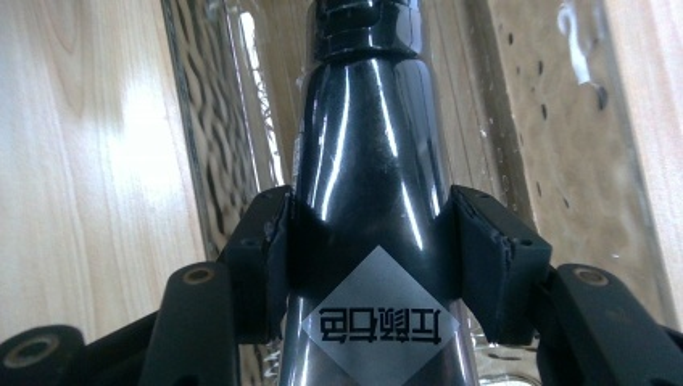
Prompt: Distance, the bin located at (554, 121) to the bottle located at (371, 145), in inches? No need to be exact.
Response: ~6 in

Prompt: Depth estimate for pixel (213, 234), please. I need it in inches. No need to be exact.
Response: Pixel (213, 234) sits about 8 in away.

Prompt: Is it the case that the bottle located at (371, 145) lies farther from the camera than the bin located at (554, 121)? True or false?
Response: false

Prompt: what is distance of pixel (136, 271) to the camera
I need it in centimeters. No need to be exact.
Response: 20 cm from the camera.

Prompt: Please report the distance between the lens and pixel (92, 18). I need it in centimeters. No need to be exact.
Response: Maybe 21 cm.

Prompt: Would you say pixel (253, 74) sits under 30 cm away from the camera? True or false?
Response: true

